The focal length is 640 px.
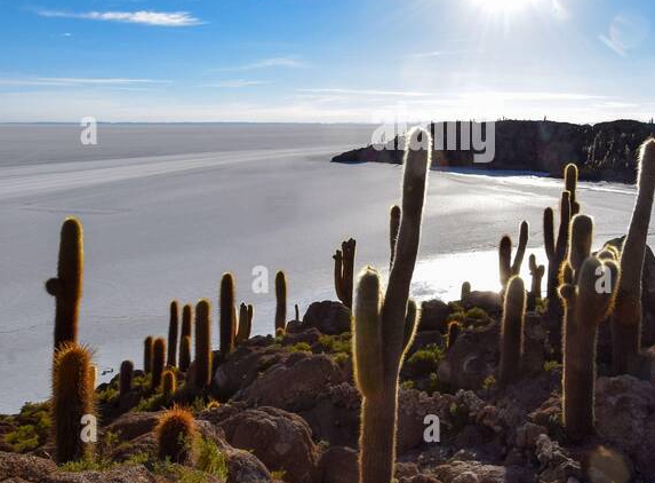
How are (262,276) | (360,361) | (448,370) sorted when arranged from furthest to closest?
(262,276)
(448,370)
(360,361)

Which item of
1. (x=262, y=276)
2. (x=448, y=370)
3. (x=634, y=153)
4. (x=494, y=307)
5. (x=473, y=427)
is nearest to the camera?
(x=473, y=427)

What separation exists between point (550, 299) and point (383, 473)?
8903mm

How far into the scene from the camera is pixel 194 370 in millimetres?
18008

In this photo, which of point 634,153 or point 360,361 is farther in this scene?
point 634,153

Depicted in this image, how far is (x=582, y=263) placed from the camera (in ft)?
31.7

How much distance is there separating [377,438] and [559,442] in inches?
127

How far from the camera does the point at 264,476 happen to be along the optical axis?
297 inches

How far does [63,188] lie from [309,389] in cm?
5473

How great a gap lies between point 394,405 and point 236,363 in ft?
32.7

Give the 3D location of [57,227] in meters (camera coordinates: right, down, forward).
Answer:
(-15.48, -1.03, 41.39)

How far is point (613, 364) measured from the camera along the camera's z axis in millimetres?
12034

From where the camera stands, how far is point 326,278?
1177 inches

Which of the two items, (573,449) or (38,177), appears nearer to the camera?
(573,449)

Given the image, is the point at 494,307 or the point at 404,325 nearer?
the point at 404,325

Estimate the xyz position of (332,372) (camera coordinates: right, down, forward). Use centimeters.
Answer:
(21, 277, 1428)

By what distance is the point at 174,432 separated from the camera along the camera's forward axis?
726 centimetres

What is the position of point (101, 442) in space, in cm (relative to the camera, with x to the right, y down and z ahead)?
(-284, 258, 930)

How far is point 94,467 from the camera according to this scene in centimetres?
659

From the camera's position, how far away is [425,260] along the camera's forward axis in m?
33.1

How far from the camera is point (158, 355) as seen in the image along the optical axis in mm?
19632

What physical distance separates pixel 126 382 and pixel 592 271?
1361cm

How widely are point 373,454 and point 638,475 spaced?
3.65 metres
